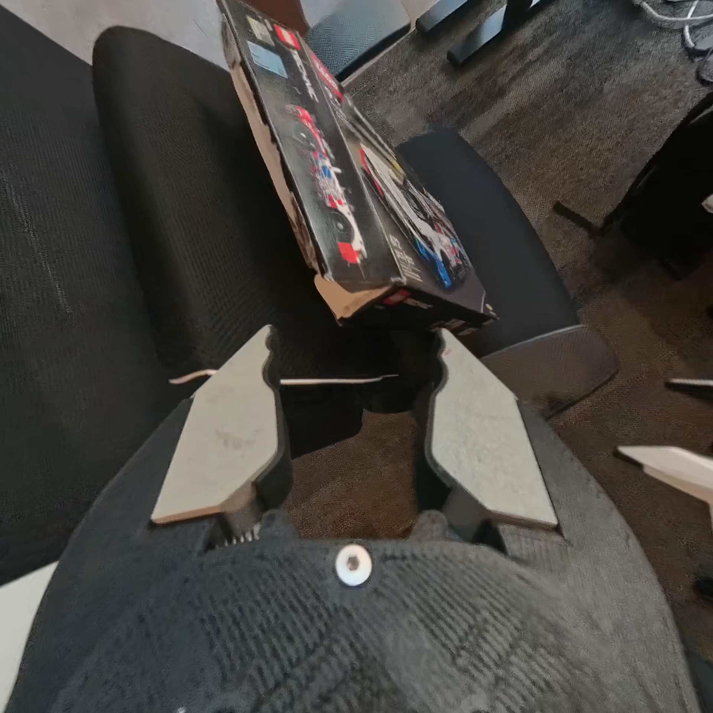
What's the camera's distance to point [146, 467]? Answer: 7.0 centimetres.
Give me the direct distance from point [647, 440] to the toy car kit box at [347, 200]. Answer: 114.9 centimetres.
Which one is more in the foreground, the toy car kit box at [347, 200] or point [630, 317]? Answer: The toy car kit box at [347, 200].
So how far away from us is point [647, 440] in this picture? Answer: 88.2 centimetres.
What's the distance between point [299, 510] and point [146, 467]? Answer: 111.0 centimetres.
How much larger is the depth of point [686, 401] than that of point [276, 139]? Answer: 67.7 centimetres.
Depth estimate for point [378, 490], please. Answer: 100.4 centimetres.
